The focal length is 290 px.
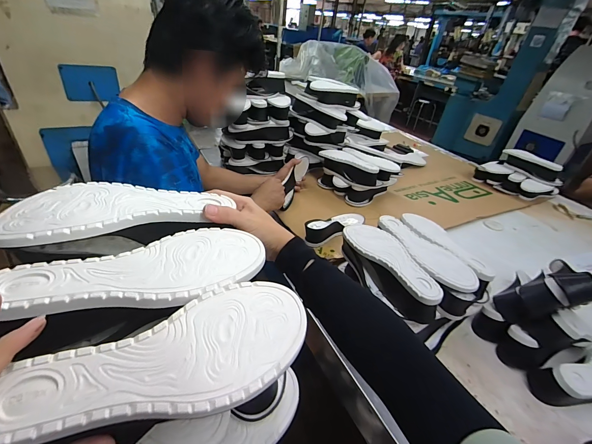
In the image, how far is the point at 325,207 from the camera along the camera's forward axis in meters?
0.976

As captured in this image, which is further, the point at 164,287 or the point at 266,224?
the point at 266,224

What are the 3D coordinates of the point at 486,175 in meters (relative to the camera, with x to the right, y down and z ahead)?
(0.845, -0.207, 1.277)

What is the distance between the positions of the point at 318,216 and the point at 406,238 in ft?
1.172

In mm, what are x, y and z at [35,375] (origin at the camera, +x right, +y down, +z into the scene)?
(-165, 97, 182)

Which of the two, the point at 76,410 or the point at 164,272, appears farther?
the point at 164,272

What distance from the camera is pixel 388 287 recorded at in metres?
0.539

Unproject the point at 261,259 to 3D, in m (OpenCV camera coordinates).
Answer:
(-0.036, 0.040, 0.304)

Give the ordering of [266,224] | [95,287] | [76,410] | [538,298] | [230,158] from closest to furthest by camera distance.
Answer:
[76,410] < [95,287] < [266,224] < [538,298] < [230,158]

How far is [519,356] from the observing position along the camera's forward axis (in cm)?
55.1

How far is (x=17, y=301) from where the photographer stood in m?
0.216

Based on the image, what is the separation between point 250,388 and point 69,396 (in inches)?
4.34

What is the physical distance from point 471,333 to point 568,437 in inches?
7.69

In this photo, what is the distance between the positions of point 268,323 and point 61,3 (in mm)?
1451

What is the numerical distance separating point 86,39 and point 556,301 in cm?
166.5

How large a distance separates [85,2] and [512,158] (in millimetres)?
1818

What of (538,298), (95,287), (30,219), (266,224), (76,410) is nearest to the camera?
(76,410)

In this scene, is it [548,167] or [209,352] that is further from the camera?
[548,167]

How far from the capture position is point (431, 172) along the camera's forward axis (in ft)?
4.519

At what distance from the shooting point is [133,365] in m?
0.196

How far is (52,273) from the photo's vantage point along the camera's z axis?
0.793ft

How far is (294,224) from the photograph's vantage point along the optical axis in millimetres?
867

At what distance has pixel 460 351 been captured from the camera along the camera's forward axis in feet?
1.862
